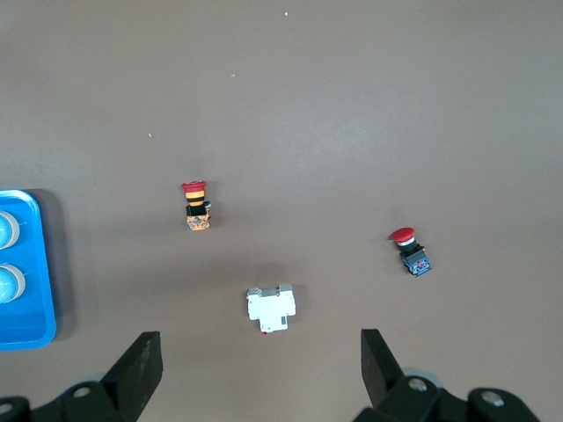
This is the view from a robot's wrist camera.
The estimated depth of the red pushbutton located at 410,251 from the camera is 0.567 m.
The z-distance from the camera to the spot at 524,349 is 0.626 m.
The distance of the red pushbutton located at 410,251 from the white breaker located at 268,308 is about 0.254 m.
